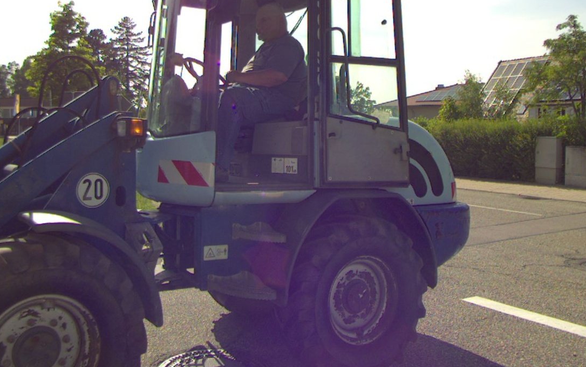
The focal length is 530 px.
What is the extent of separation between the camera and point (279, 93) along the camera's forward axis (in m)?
3.73

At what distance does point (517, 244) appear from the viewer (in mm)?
8267

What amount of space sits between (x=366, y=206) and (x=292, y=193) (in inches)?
23.4

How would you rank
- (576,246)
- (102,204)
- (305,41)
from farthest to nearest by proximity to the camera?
(576,246) → (305,41) → (102,204)

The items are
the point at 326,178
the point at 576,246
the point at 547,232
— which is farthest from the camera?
the point at 547,232

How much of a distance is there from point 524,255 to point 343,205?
14.8ft

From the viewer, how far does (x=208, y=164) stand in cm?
333

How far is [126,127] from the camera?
3079 mm

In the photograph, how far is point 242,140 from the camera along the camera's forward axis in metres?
3.54

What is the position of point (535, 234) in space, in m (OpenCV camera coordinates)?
(3.90, 0.78, 9.04)

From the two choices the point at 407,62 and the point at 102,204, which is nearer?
the point at 102,204

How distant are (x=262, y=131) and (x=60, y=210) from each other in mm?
1436

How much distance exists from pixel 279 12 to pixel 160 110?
1.17m

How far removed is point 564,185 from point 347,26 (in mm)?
15350

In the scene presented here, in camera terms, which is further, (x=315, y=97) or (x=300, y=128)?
(x=315, y=97)

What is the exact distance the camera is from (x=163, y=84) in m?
3.94

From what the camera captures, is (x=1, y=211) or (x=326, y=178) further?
(x=326, y=178)

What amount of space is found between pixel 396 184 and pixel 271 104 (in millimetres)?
1001

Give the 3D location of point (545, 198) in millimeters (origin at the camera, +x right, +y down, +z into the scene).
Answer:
(6463, 345, 14353)

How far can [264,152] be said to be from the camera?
3.85 metres

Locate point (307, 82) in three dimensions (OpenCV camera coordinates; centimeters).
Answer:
(10, -71, 389)

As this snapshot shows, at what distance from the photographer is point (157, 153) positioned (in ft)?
10.7

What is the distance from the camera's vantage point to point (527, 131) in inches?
735
